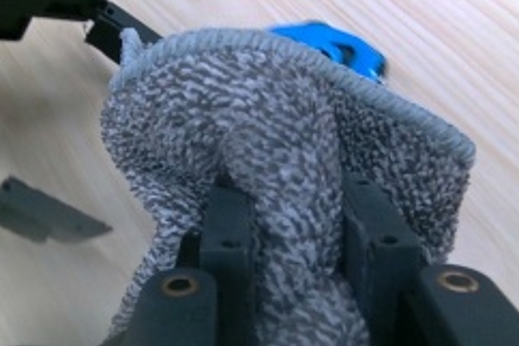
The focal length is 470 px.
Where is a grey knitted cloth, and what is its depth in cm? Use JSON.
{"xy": [277, 127], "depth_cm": 8.6}
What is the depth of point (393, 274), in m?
0.073
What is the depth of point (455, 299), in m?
0.065
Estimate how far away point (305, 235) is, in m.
0.082
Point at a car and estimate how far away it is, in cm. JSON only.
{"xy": [331, 41], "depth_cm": 20.5}
